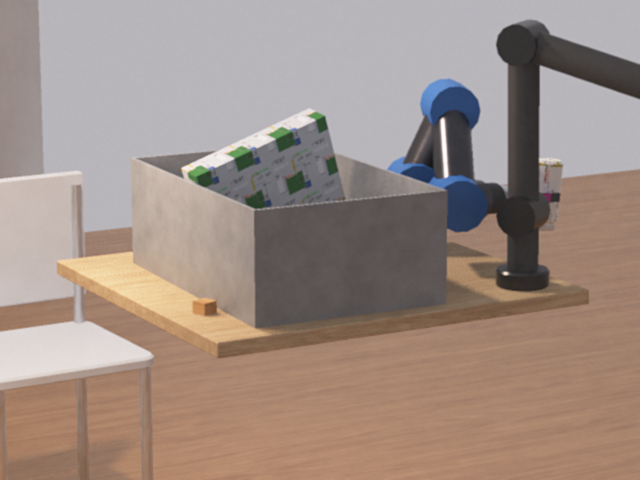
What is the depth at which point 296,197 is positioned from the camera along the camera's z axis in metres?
4.34

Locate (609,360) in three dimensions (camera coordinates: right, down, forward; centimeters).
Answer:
(91.8, 38.2, 695.1)

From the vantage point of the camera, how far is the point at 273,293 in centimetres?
399.2

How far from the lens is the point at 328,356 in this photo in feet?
23.00

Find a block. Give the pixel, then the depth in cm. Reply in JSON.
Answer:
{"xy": [204, 306], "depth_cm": 407.8}

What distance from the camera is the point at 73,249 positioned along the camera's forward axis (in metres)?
5.57

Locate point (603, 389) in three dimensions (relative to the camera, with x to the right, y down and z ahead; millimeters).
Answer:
(858, 452, 6632)

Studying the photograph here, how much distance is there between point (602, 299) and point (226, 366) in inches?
60.95

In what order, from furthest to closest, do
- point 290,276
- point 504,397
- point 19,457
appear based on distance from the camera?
1. point 504,397
2. point 19,457
3. point 290,276

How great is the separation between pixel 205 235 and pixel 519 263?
24.34 inches

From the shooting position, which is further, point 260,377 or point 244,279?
point 260,377

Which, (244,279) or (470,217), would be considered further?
(470,217)

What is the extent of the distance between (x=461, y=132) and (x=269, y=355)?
263.1 cm

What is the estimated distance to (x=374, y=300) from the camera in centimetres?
409.1

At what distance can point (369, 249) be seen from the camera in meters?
4.07

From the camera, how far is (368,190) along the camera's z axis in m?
4.39

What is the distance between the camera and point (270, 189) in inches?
169.29

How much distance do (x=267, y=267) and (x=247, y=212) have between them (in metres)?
0.11
